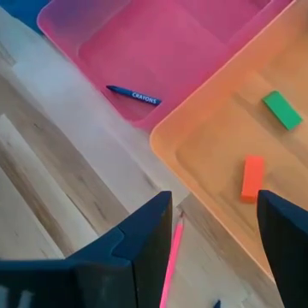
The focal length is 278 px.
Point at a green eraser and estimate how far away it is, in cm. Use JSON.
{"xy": [281, 110], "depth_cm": 31.3}
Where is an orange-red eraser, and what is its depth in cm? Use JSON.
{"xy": [252, 177], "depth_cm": 30.1}
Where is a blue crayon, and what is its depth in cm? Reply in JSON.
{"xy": [133, 95], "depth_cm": 34.2}
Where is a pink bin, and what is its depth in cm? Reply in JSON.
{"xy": [169, 43], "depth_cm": 35.7}
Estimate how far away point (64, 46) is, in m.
0.345
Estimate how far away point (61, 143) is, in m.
0.345
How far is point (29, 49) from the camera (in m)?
0.382
